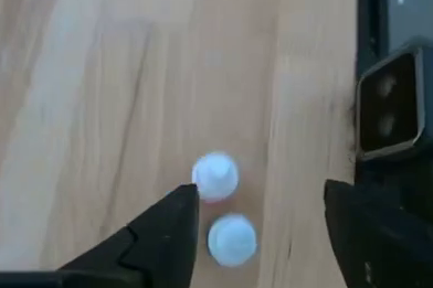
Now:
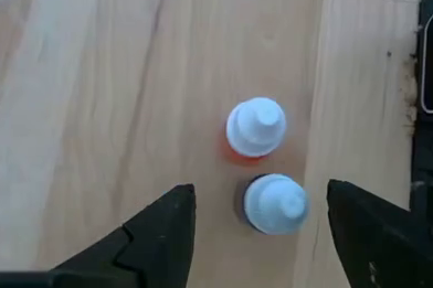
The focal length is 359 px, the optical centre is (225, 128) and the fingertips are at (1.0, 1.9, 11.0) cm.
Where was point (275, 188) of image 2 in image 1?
[229, 228]
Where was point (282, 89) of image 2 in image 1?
[241, 142]
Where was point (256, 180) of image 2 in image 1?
[217, 221]
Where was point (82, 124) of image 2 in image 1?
[74, 177]
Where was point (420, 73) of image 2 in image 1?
[356, 122]
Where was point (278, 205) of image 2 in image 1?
[231, 242]
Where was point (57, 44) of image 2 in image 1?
[52, 110]
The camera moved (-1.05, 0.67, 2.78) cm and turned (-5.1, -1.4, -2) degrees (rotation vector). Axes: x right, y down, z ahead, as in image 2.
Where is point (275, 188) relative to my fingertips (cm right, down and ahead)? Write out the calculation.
Match in image 1: (229, 228)
Lens distortion: small
Without the rotation = (229, 228) rotated by (5.1, 1.4, 2) degrees = (235, 195)
Shift in x = 235 − 275 = -40 px
Pixels from centre = 235 − 225 = 10 px
Depth = (focal length × move right − pixels from centre × move ahead) ÷ shift = (359 × (-1.05) − 10 × 2.78) ÷ (-40) = (-376.95 − 27.8) ÷ (-40) = -404.75 ÷ (-40) = 10.1 cm
Right of the camera = (x − centre x) × depth ÷ focal length = (275 − 225) × 10.1 ÷ 359 = 1.4 cm
Down from the camera = (y − centre y) × depth ÷ focal length = (188 − 128) × 10.1 ÷ 359 = 1.7 cm
Offset = (right, down, depth) − fingertips = (1.4, 1.7, 10.1) − (1.0, 1.9, 11.0) = (0.4, -0.2, -0.9) cm
Is that point where the fingertips would close? yes
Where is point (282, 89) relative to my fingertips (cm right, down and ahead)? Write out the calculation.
Match in image 1: (241, 142)
Lens distortion: small
Without the rotation = (241, 142) rotated by (5.1, 1.4, 2) degrees = (250, 111)
Shift in x = 250 − 282 = -32 px
Pixels from centre = 250 − 225 = 25 px
Depth = (focal length × move right − pixels from centre × move ahead) ÷ shift = (359 × (-1.05) − 25 × 2.78) ÷ (-32) = (-376.95 − 69.5) ÷ (-32) = -446.45 ÷ (-32) = 14.0 cm
Right of the camera = (x − centre x) × depth ÷ focal length = (282 − 225) × 14.0 ÷ 359 = 2.2 cm
Down from the camera = (y − centre y) × depth ÷ focal length = (89 − 128) × 14.0 ÷ 359 = -1.5 cm
Offset = (right, down, depth) − fingertips = (2.2, -1.5, 14.0) − (1.0, 1.9, 11.0) = (1.2, -3.4, 3.0) cm
Is that point where the fingertips would close? no
